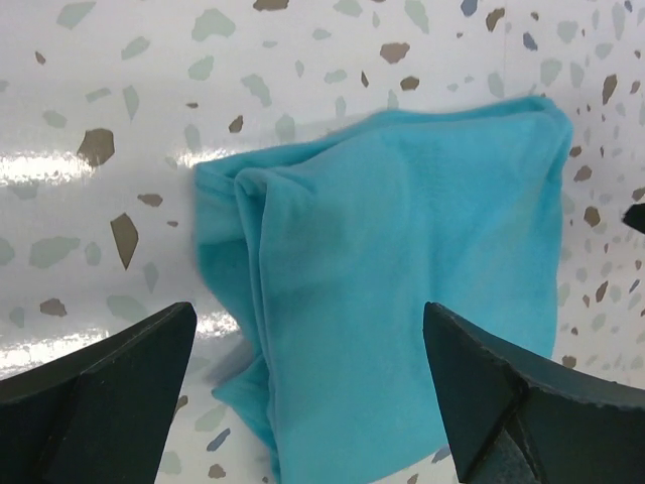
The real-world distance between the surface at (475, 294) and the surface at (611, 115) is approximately 20.2 cm.
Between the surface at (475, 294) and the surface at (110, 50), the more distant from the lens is the surface at (475, 294).
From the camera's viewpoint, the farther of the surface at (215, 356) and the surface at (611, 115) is the surface at (611, 115).
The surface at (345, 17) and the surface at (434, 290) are 16.6 cm apart.
